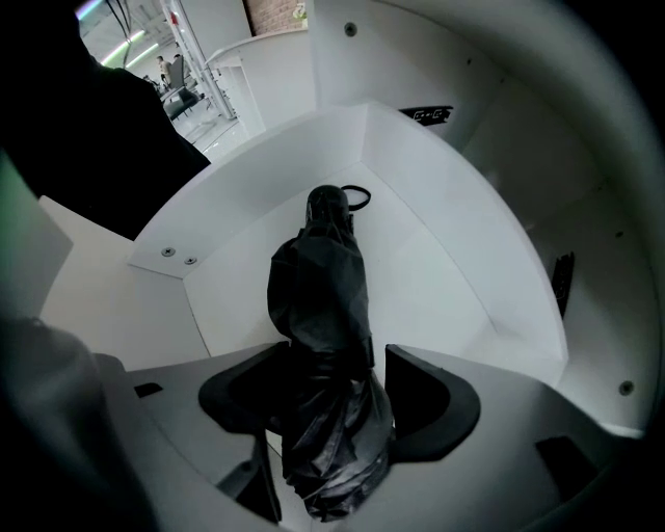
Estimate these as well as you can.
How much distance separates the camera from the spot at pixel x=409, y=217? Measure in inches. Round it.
Depth: 6 in.
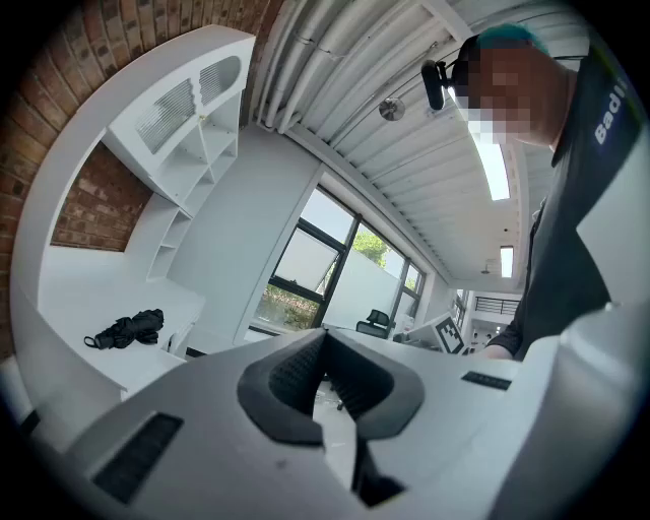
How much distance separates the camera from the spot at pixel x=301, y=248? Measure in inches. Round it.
Depth: 85 in.
